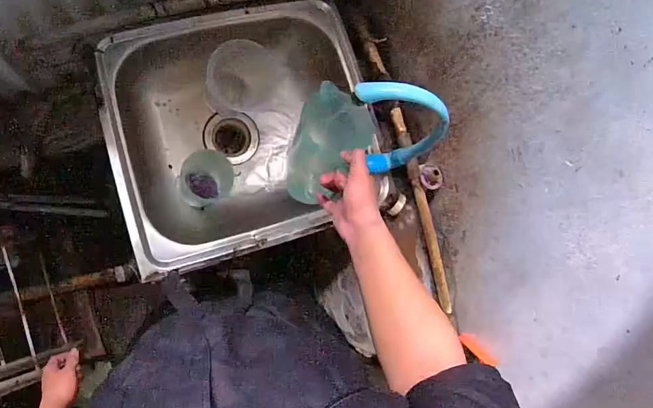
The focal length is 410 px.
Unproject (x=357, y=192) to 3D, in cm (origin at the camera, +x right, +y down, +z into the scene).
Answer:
(4.0, -1.5, 53.3)

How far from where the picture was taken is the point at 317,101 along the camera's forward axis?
24.38 inches

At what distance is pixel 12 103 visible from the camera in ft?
2.40

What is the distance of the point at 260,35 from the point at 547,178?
0.56 metres

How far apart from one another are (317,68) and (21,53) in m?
0.64

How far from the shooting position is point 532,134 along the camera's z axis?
565 millimetres

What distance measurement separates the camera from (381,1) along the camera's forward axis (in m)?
0.76

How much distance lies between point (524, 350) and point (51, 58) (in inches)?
43.58

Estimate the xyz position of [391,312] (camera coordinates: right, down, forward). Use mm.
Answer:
(81, 124, 469)

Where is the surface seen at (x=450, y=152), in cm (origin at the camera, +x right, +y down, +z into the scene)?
(24.0, -9.3, 75.5)

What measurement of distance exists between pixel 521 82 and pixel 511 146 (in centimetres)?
10.3

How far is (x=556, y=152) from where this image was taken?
530mm

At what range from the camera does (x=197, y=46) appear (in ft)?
2.33

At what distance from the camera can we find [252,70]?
758 millimetres

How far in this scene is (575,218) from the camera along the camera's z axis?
52.1 centimetres

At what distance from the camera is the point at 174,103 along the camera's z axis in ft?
2.41
